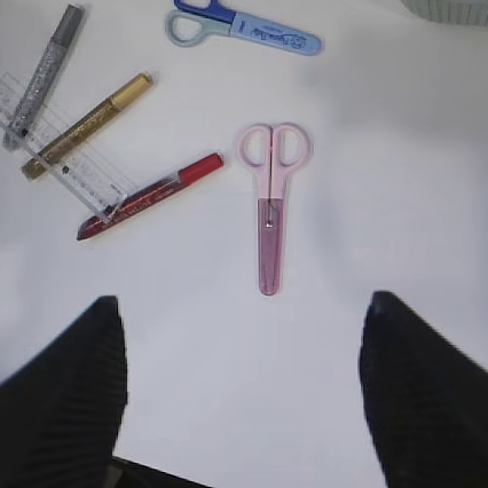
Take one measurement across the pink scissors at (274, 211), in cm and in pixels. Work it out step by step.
Real size ~ 12.1 cm
Endpoints: (274, 126), (274, 293)
Size in the image = 293 - 126 = 167 px
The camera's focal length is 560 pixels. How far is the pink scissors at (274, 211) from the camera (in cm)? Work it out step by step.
Distance from the camera = focal length * real size / size in the image = 560 * 12.1 / 167 = 40.6 cm
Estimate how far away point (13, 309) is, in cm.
47.2
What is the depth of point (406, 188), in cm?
38.0
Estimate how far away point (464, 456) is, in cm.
7.0
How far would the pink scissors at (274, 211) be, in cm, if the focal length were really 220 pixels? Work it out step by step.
Distance from the camera = focal length * real size / size in the image = 220 * 12.1 / 167 = 15.9 cm
